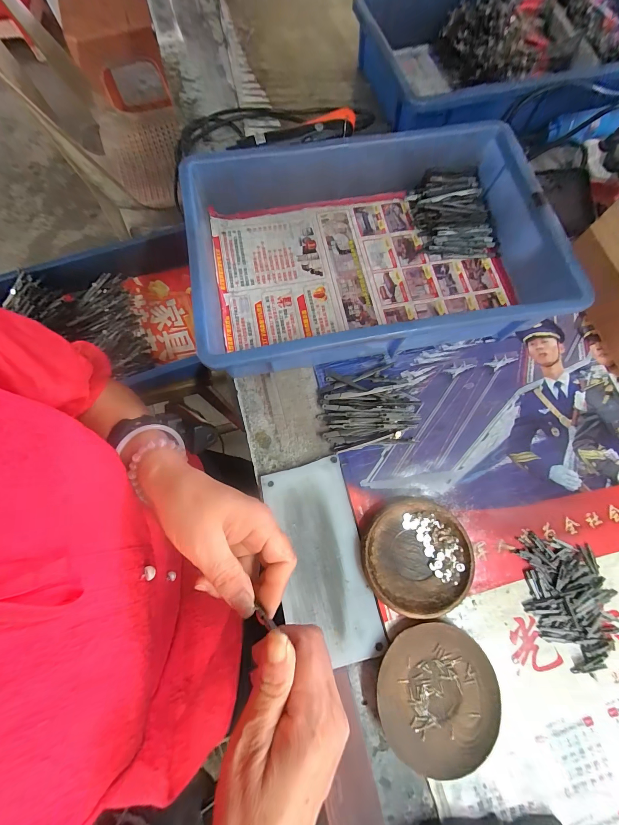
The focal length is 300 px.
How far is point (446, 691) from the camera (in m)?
0.276
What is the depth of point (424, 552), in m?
0.308
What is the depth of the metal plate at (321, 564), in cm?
31.6
